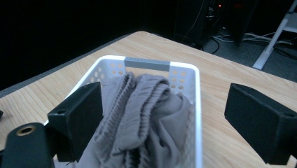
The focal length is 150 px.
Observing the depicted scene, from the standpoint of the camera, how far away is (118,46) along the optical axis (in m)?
0.455

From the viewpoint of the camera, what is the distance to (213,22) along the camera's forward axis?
1582 mm

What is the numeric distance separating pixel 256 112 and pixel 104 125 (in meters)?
0.144

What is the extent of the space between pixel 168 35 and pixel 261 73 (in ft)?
3.866

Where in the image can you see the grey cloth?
(147, 115)

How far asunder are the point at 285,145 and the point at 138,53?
0.386 meters

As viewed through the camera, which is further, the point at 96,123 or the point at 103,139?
the point at 103,139

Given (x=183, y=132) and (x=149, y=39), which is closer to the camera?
(x=183, y=132)

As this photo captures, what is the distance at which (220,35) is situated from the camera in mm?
1822

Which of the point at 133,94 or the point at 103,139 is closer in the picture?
the point at 103,139

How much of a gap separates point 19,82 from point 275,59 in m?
2.121

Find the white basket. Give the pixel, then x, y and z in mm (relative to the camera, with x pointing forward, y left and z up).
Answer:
[195, 105], at (187, -58, -26)

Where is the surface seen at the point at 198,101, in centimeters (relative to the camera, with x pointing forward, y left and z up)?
(19.0, -6.2, -2.2)

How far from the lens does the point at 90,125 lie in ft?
0.257

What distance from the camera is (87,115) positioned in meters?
0.075

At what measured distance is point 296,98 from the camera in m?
0.287

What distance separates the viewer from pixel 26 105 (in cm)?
29.3

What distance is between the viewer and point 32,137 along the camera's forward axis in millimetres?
53

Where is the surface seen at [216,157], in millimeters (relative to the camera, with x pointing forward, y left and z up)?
(211, -95, -103)
